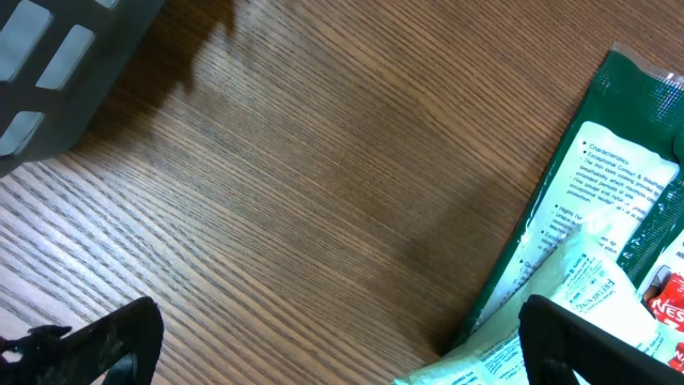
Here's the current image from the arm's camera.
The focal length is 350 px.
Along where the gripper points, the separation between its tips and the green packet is 9.4 cm.
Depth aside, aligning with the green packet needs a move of 13.9 cm to the right and 0.8 cm up.
